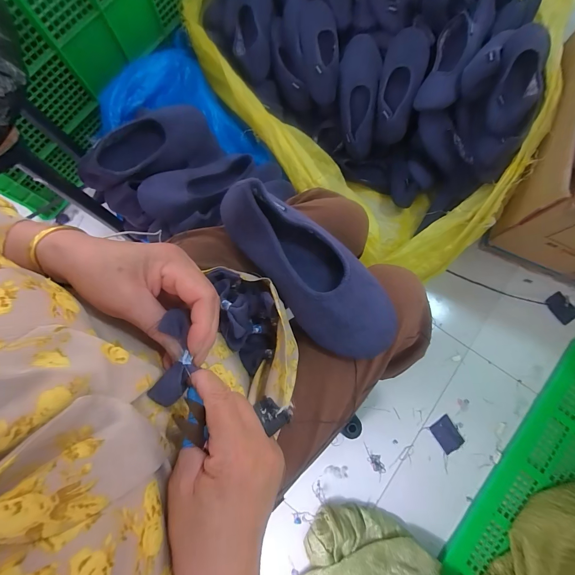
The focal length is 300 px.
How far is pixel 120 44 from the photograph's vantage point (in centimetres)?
79.0

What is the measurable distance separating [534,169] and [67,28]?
1.117m

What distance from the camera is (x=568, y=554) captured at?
0.627 meters

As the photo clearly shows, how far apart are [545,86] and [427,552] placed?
3.758 feet

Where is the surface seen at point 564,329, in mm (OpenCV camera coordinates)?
(780, 117, 831)

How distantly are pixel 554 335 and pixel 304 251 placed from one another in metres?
0.881

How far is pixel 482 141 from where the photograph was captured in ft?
2.348

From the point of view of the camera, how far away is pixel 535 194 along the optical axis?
67.2cm

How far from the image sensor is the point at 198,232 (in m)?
0.400

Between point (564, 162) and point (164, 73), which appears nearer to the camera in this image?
point (564, 162)

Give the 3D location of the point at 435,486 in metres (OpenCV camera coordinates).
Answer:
(0.376, 0.507, 0.752)

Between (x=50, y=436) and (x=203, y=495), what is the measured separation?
0.292ft

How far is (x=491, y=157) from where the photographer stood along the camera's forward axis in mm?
703

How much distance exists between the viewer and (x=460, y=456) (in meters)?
0.762

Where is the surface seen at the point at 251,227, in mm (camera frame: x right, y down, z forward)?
(-42, -69, 339)

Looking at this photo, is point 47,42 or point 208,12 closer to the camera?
point 47,42

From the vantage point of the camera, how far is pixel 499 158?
694 mm

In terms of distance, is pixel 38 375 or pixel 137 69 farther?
pixel 137 69

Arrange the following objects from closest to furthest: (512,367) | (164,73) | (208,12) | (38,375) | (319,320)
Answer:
(38,375), (319,320), (164,73), (512,367), (208,12)

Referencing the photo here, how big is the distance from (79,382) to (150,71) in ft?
2.699

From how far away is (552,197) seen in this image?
2.048ft

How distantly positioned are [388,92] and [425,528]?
1128 mm

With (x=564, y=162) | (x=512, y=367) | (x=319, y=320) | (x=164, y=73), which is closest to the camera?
(x=319, y=320)
